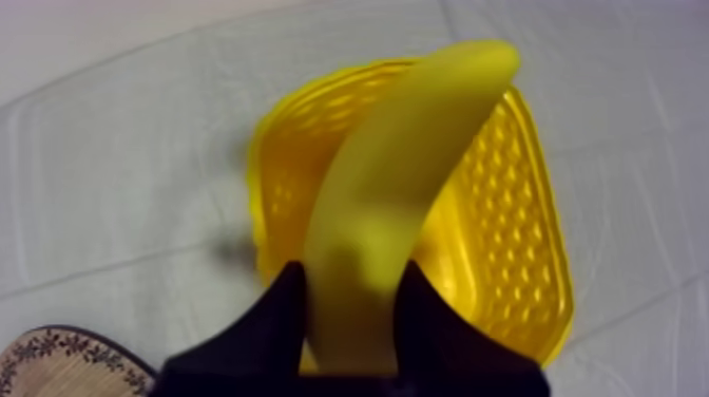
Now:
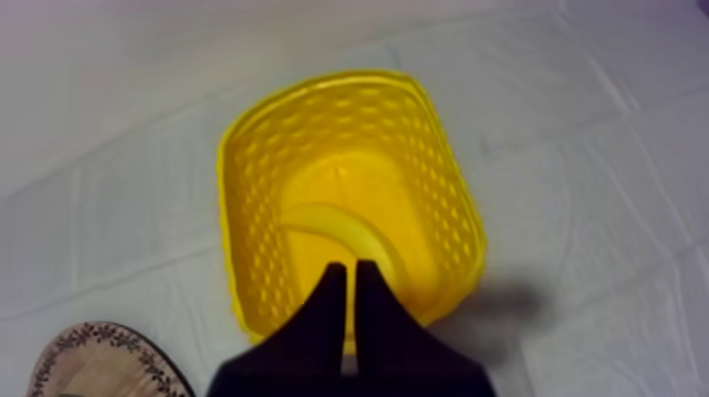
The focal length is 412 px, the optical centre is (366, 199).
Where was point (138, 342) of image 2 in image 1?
[121, 360]
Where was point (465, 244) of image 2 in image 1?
[539, 293]
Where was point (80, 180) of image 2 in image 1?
[18, 129]
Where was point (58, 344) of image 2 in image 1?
[17, 353]
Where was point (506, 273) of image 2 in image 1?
hidden
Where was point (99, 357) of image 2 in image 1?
[71, 371]
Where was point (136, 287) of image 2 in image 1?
[108, 287]
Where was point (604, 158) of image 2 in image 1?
[643, 178]
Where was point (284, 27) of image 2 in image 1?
out of view
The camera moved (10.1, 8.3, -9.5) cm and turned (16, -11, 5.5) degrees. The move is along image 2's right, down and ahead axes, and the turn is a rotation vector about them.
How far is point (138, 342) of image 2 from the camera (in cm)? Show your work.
Match in image 1: (121, 360)
Lens distortion: too large to triangulate
Depth ≈ 36.2 cm
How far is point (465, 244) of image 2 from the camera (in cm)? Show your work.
Match in image 1: (539, 293)
Lens distortion: too large to triangulate
Depth ≈ 30.3 cm
